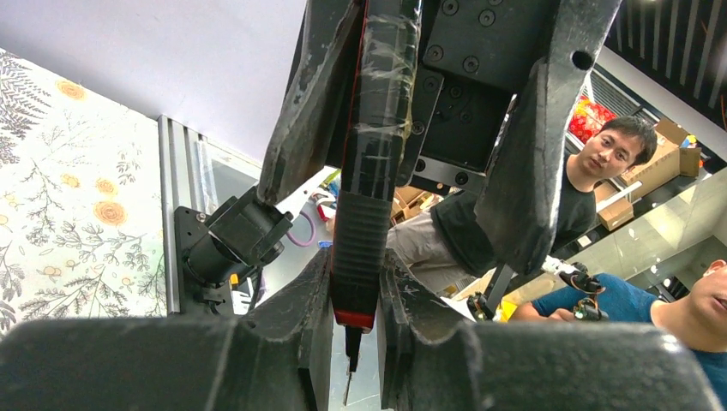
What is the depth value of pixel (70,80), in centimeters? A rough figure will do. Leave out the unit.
55

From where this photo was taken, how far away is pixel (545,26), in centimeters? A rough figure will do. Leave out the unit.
14

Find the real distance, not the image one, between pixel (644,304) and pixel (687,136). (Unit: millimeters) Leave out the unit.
2847

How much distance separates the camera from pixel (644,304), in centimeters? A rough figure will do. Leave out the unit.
95

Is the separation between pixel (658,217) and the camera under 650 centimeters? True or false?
true

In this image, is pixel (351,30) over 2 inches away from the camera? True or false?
true

